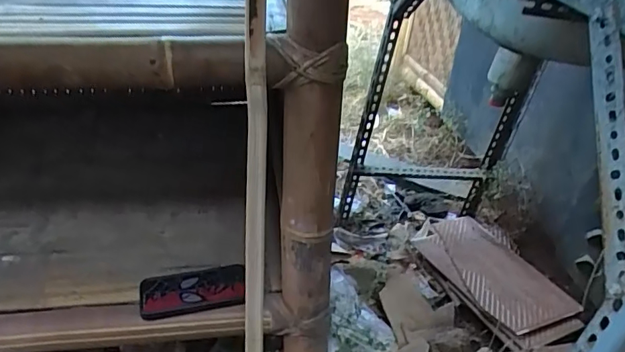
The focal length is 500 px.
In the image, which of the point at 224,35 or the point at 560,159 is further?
the point at 560,159

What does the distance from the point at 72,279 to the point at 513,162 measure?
3.641ft

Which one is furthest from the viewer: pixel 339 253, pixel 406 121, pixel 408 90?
pixel 408 90

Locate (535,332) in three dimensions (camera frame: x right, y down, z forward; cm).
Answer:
(47.9, 33.5, 108.3)

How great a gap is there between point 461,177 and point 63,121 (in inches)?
43.14

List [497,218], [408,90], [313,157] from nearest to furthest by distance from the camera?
[313,157] < [497,218] < [408,90]

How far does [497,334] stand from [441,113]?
98.8cm

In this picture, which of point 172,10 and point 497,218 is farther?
point 497,218

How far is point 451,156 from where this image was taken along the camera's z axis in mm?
1757

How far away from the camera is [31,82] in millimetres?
573

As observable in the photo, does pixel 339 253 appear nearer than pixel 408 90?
Yes

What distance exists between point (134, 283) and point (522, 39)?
72.6 centimetres

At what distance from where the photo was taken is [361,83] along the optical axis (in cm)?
220.5

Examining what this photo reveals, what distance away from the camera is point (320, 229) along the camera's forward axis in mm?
726

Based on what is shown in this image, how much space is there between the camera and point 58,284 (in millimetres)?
803

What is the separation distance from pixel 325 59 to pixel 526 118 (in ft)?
2.921

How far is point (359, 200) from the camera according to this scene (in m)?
1.602

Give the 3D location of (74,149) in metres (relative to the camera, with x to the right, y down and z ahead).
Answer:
(-0.613, -0.068, 1.301)

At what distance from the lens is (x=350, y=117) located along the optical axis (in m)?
2.158

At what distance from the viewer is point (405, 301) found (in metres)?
1.159

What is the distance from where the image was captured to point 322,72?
0.634 metres

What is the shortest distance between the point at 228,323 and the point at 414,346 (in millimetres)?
495

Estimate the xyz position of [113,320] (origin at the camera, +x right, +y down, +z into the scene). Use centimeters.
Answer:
(-29.8, 21.7, 75.6)
